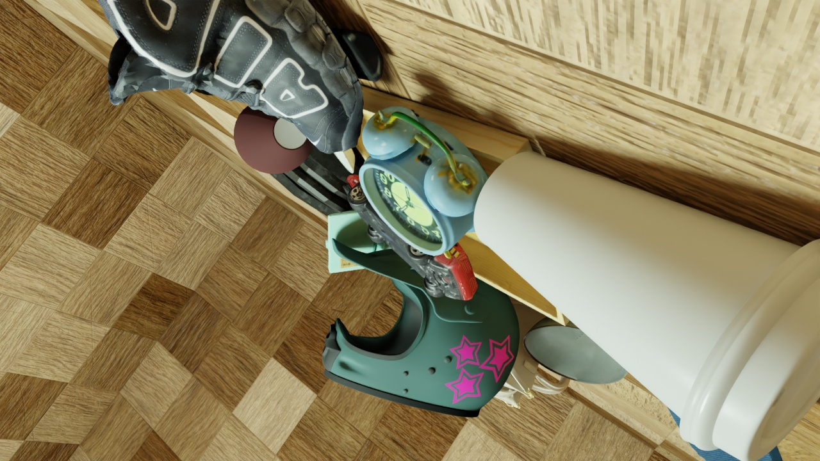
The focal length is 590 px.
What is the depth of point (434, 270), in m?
0.61
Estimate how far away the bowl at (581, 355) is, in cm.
84.8
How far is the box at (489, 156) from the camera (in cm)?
60.4
